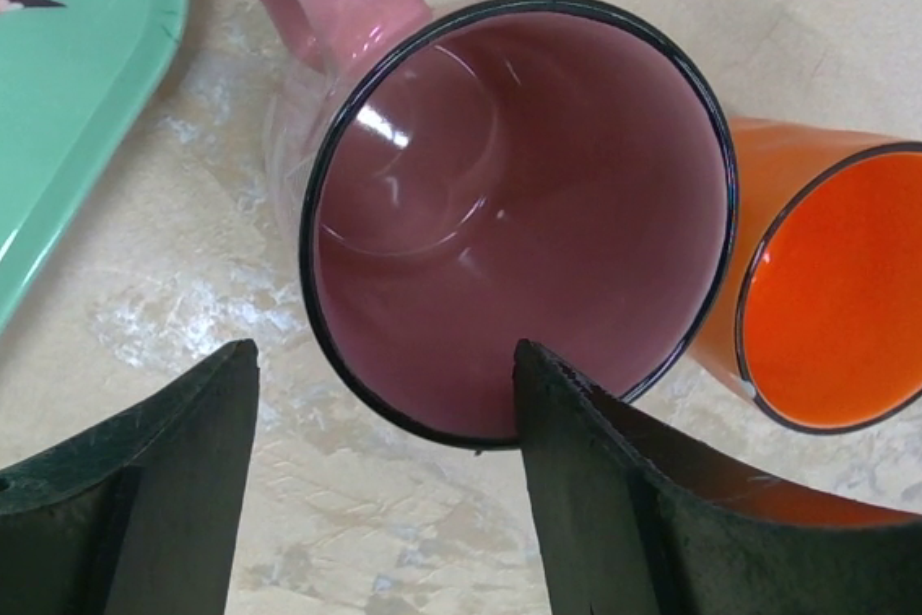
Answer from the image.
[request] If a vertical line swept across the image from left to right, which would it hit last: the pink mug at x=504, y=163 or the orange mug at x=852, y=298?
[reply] The orange mug.
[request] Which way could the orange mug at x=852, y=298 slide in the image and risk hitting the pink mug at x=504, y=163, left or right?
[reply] Left.
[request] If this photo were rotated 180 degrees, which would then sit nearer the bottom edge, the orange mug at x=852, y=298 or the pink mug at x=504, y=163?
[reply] The pink mug.
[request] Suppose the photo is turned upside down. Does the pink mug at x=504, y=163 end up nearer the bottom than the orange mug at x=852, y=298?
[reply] Yes.
